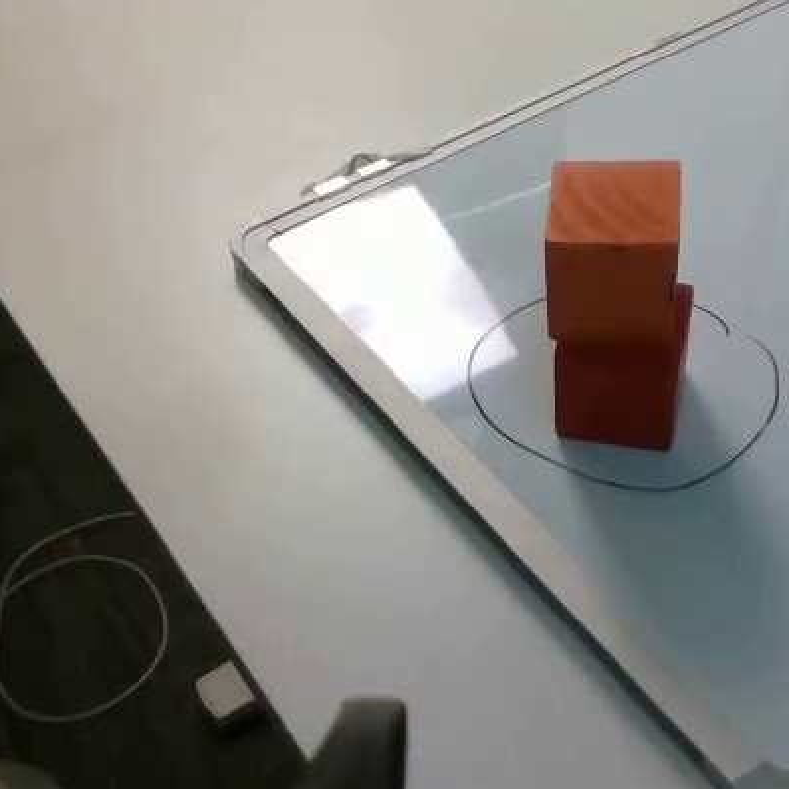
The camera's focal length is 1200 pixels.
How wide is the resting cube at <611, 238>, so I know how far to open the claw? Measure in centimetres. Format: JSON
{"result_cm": 4.7}
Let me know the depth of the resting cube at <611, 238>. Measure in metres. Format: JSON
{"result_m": 0.438}
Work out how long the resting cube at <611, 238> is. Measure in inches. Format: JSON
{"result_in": 2.7}
